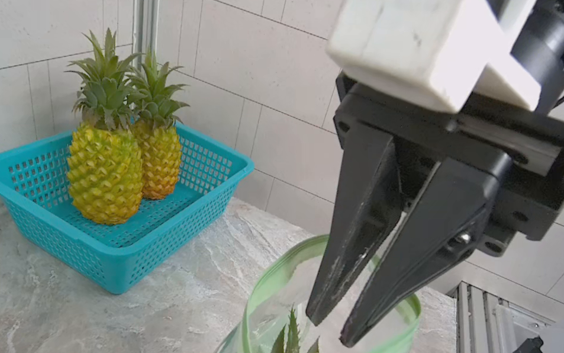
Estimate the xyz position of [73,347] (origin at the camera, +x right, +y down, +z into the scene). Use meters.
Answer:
(-0.245, 0.187, 0.425)

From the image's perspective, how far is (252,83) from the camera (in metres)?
0.767

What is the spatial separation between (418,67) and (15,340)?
0.502 m

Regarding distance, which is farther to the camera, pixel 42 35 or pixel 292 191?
pixel 292 191

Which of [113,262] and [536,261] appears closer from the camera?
[113,262]

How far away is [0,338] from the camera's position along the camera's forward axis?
1.346ft

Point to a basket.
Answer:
(90,247)

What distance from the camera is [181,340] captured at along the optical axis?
0.473 metres

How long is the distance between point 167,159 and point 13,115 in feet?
0.738

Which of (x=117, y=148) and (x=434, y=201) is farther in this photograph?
(x=117, y=148)

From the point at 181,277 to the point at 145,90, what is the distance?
264mm

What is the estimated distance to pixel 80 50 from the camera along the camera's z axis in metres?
0.651

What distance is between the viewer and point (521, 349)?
44.8cm

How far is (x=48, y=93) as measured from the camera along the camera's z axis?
2.017ft

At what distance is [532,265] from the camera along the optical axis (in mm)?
711

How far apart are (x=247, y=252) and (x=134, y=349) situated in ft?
0.826

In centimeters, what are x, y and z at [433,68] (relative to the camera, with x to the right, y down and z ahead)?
(3.4, -2.2, 9.7)

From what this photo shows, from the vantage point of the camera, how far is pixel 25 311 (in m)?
0.448
